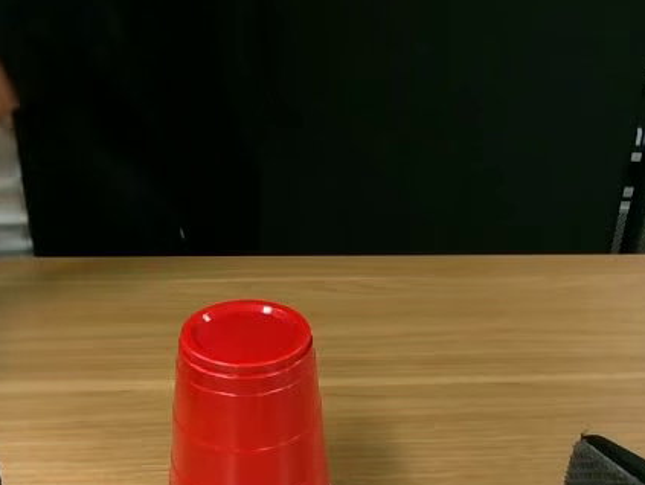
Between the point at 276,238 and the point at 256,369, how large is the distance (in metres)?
0.633

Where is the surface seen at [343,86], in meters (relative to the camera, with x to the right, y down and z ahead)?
(0.029, -0.221, 0.845)

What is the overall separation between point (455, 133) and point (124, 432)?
0.696 m

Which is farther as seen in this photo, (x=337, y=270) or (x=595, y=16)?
(x=595, y=16)

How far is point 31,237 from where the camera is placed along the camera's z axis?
0.659 m

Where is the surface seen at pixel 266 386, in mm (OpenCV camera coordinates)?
(-25, 62, 254)

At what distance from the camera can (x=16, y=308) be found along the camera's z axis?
0.515m

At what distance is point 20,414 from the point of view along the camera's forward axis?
38.3 centimetres

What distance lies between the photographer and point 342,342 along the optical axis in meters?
0.488

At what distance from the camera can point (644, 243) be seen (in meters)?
1.832

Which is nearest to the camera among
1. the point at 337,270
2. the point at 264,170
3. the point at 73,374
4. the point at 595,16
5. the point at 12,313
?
the point at 73,374

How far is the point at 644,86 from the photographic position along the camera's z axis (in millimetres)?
954

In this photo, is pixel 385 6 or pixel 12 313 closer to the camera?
pixel 12 313

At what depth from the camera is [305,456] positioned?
27.8 centimetres

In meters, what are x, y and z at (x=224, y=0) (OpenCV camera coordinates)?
(-0.113, -0.279, 0.679)

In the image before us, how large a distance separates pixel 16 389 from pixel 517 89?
791mm

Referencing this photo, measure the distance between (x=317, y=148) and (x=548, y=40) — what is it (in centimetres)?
37.4

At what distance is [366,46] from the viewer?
836 mm

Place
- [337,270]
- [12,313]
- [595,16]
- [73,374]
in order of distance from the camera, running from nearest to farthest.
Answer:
[73,374] → [12,313] → [337,270] → [595,16]

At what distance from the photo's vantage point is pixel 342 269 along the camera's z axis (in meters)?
0.620

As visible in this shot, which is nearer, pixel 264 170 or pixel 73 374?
pixel 73 374

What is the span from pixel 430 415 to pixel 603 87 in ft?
2.394

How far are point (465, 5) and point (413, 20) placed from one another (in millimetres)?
78
